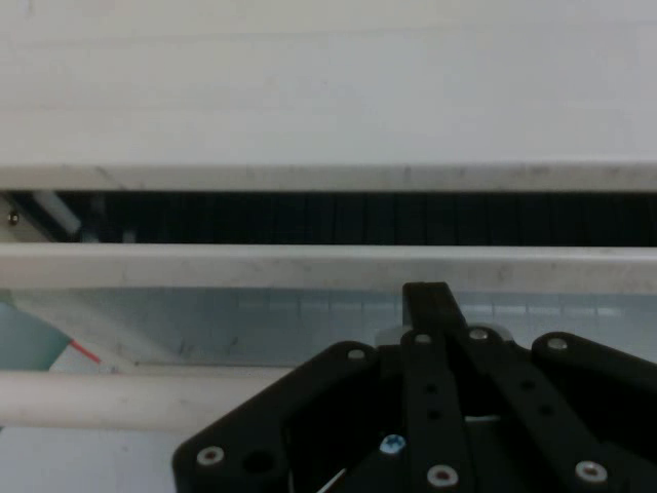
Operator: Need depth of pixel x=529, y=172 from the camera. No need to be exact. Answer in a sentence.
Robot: I'd estimate 19 cm.
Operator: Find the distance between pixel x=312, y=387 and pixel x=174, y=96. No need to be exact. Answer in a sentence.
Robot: I'd say 12 cm.
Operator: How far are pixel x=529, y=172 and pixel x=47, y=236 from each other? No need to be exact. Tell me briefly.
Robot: Just about 21 cm.
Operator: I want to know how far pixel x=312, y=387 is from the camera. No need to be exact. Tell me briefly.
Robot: Maybe 13 cm.
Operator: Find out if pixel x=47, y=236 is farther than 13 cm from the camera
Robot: yes
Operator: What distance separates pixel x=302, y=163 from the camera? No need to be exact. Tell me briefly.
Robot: Estimated at 19 cm.
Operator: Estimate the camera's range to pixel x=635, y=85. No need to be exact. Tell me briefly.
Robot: Maybe 19 cm.
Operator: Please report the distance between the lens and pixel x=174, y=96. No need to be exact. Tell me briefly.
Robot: 21 cm or so.
